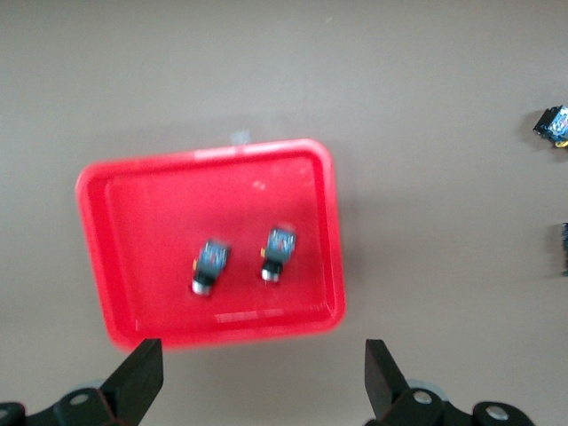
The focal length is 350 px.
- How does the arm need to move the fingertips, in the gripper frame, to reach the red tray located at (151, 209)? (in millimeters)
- left 177mm, up 46mm, forward 314mm
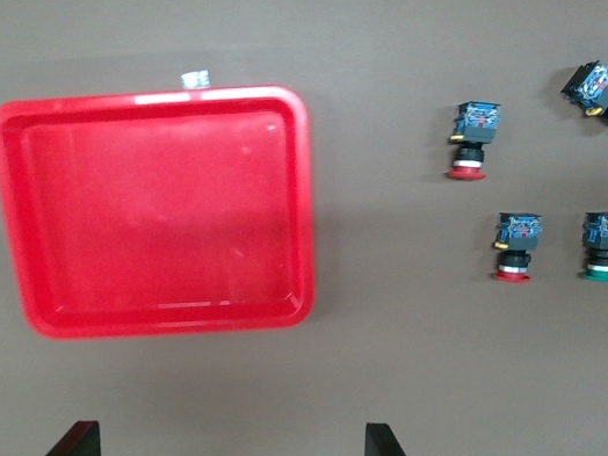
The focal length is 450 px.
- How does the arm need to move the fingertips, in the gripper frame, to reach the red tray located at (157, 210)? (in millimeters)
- left 110mm, up 91mm, forward 356mm
